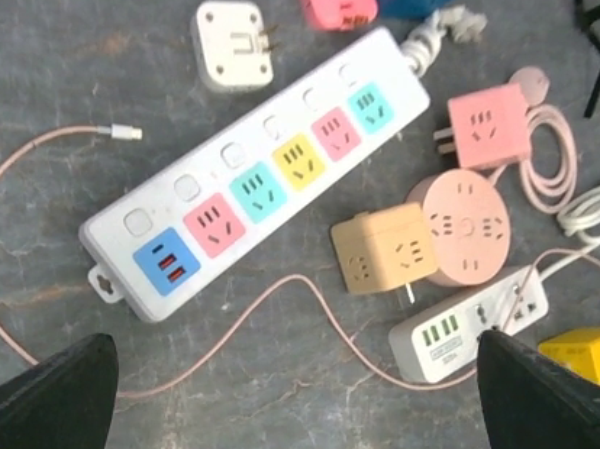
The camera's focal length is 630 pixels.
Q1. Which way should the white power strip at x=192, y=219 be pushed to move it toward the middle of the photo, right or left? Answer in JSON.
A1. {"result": "right"}

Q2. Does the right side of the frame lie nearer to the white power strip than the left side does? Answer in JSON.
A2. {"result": "no"}

